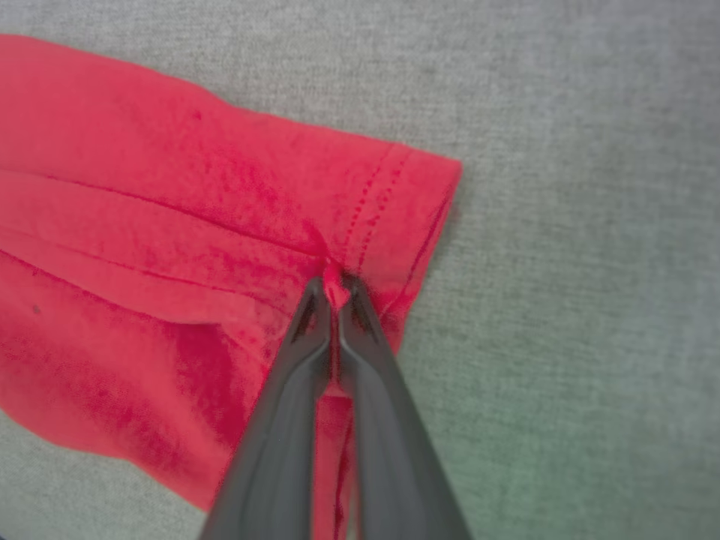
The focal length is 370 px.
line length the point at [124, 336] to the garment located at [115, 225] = 3.5 cm.
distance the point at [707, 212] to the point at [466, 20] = 7.5 cm.
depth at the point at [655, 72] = 9.0 cm.
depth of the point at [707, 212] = 8.8 cm.
